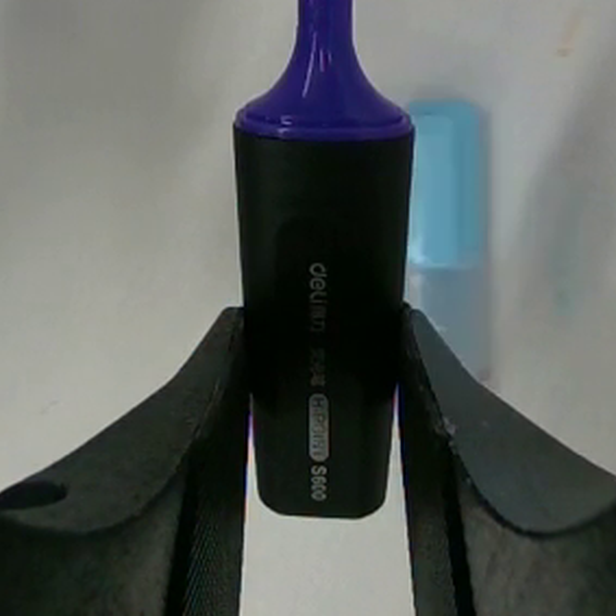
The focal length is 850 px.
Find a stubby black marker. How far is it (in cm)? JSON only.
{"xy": [323, 146], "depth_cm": 12.2}
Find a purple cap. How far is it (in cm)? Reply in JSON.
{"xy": [323, 101], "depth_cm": 12.2}
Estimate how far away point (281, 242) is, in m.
0.128
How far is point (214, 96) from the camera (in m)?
0.264
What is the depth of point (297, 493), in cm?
14.5
